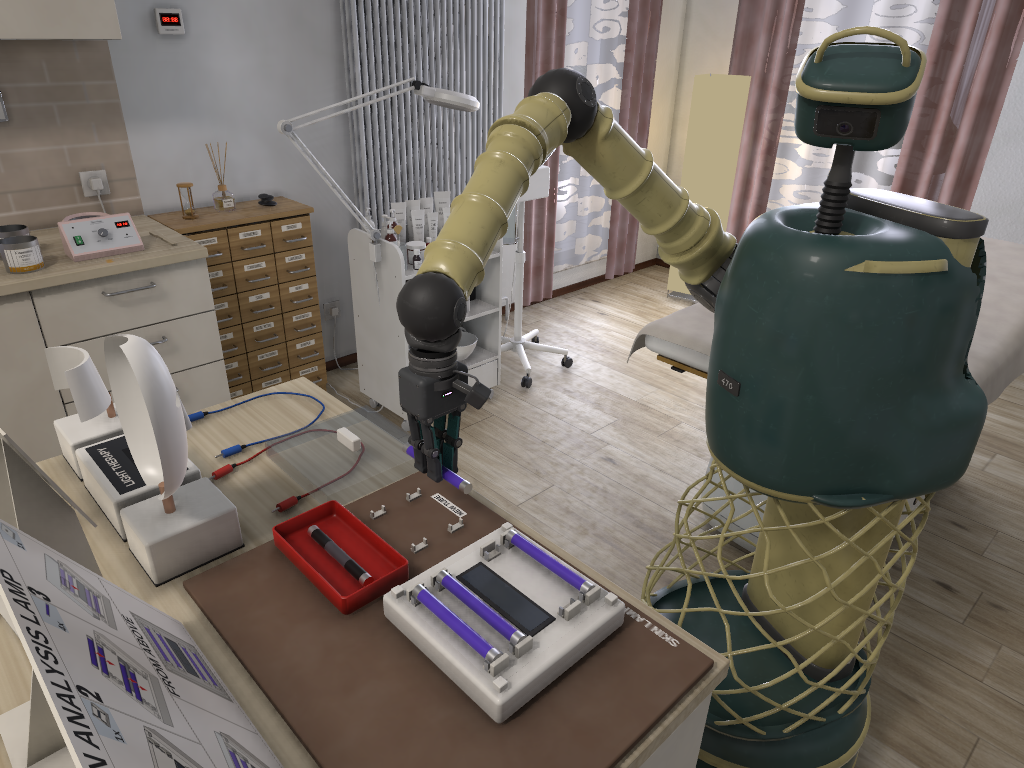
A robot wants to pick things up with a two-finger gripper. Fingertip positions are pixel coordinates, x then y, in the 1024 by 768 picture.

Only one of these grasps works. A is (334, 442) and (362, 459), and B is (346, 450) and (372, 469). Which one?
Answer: A

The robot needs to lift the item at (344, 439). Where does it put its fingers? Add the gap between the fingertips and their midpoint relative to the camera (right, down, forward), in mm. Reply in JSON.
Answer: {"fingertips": [[333, 441], [367, 460]], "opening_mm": 88, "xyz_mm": [-269, 110, 1175]}

